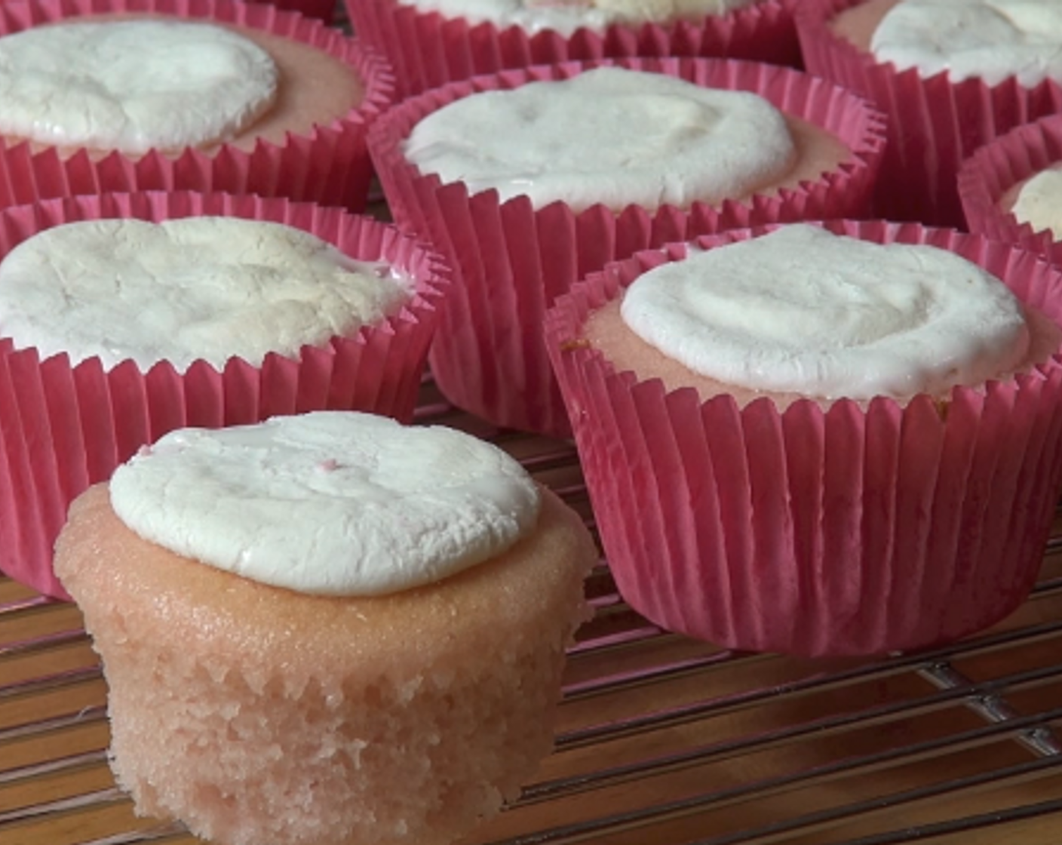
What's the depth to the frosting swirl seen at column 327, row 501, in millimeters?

331 mm.

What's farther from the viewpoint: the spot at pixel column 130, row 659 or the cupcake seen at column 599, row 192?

The cupcake seen at column 599, row 192.

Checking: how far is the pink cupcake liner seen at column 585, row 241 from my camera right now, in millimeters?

411 mm.

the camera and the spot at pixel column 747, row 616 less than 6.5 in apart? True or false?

False.

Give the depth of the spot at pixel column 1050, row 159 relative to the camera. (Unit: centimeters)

43.2 cm.

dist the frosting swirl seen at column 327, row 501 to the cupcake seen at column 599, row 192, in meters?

0.094 m.

